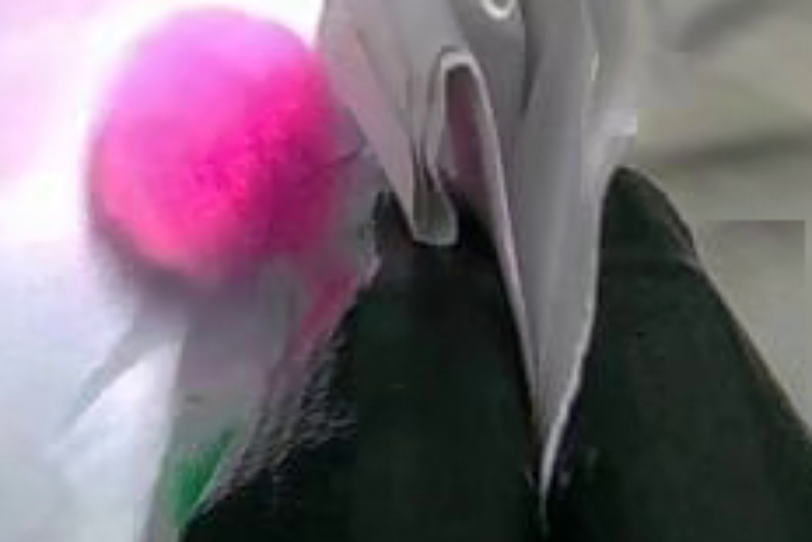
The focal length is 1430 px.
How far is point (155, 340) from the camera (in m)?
0.11
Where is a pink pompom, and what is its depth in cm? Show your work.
Pixel: (211, 145)
Edge pixels: (213, 12), (213, 277)
Size in the image = 277 - 12 = 265 px
Physical size ~ 2.1 cm
Depth = focal length * physical size / size in the image = 1430 * 2.1 / 265 = 11.3 cm
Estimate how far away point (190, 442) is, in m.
0.10
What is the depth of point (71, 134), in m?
0.11
